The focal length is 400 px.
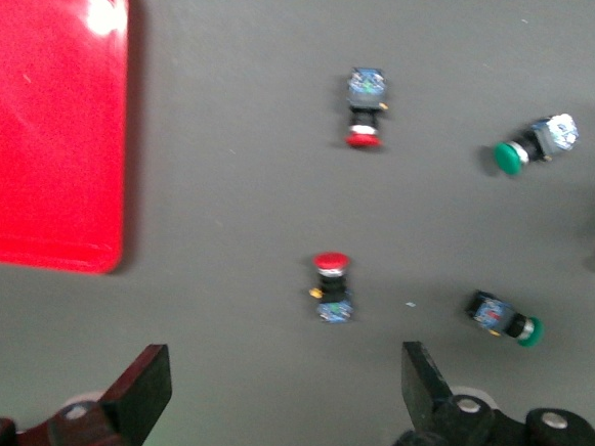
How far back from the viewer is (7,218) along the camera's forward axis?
49.4cm

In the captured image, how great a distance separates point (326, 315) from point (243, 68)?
0.299m

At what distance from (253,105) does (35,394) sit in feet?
1.578

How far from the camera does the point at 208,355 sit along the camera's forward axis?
51.6cm

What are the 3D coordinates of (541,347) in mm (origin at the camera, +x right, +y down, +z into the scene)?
(308, 157, 487)

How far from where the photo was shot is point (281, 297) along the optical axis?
0.494 meters

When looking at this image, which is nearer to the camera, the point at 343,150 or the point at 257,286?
the point at 343,150

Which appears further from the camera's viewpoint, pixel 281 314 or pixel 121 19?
pixel 281 314

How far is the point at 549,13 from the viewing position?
41.0 cm

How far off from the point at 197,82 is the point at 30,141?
212 mm

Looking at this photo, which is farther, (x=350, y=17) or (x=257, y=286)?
(x=257, y=286)

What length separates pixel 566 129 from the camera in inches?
16.35

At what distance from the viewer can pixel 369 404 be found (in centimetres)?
51.8

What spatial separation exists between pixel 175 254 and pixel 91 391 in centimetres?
23.0

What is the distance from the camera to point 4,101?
46.5cm

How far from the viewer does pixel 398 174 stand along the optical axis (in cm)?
45.5

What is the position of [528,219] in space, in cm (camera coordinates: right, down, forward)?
(27.3, -0.4, 45.5)
